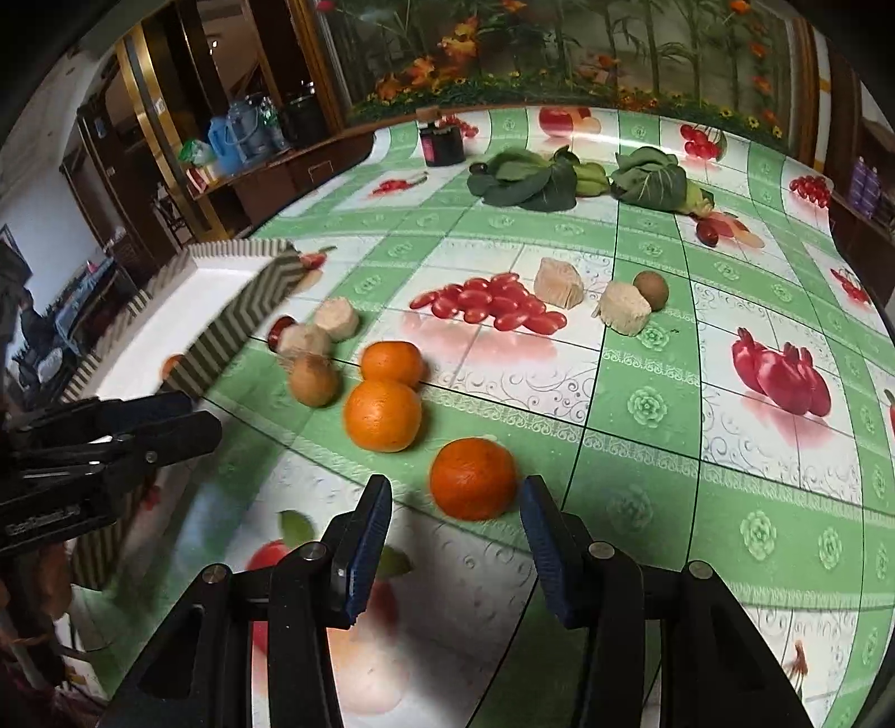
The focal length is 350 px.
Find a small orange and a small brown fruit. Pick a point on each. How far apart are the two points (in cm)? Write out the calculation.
Small orange: pixel (472, 479), depth ≈ 11.3 cm
Small brown fruit: pixel (651, 289), depth ≈ 16.6 cm
Difference in the image plane ≈ 14.0 cm
Depth difference = 16.6 - 11.3 = 5.3 cm
Total distance = sqrt(difference in the image plane^2 + depth difference^2) = sqrt(14.0^2 + 5.3^2) = 15.0 cm
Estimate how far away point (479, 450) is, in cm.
11.8
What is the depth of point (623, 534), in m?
0.116
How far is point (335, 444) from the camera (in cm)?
16.4
